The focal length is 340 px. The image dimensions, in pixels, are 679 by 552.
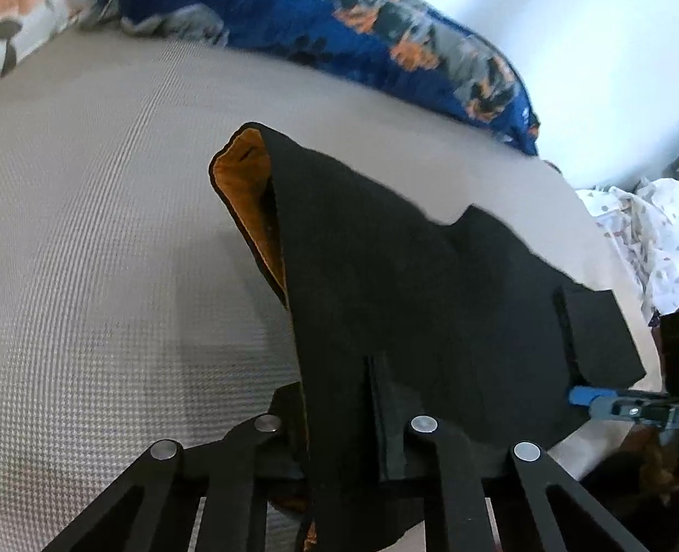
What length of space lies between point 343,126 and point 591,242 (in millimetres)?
591

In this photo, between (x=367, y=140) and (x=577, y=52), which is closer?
(x=367, y=140)

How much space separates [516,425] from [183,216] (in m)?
0.26

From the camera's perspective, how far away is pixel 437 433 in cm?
7.5

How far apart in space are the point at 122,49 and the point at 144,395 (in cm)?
37.3

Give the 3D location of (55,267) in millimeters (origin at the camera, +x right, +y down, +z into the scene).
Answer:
(-151, -4, 134)

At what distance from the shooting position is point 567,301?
32.4cm

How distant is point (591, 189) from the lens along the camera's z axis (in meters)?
0.99

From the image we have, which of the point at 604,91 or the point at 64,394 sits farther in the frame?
the point at 604,91

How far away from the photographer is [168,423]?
0.414ft

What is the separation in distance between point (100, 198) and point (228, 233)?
0.09 metres

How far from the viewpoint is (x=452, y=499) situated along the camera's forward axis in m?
0.05

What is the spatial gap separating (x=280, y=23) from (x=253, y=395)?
412mm

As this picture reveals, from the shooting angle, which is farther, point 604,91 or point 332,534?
point 604,91

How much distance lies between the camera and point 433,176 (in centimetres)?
36.1

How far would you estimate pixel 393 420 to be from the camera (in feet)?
0.27

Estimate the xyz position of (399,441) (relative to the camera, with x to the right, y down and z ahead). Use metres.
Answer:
(0.015, 0.041, 0.076)

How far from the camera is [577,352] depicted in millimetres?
285

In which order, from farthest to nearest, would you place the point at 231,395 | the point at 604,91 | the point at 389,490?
the point at 604,91
the point at 231,395
the point at 389,490

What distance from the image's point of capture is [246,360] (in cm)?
16.1

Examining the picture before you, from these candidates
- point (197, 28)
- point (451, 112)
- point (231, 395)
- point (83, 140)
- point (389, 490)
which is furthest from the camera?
point (451, 112)

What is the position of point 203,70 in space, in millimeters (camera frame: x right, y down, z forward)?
(-147, -218, 294)
